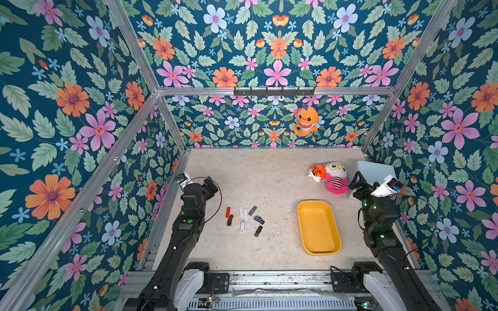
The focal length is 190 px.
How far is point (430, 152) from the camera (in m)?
0.786
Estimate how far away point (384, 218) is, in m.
0.552
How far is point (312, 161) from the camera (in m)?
1.172
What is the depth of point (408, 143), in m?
0.897
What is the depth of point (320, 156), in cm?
118.9
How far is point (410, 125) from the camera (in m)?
0.892
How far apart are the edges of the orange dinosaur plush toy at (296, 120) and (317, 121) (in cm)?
11.0
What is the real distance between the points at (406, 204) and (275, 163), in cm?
69.1
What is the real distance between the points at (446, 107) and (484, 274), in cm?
57.3
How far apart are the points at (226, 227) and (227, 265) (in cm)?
16.3
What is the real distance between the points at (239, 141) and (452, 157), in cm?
101.2
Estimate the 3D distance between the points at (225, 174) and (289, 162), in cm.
39.1
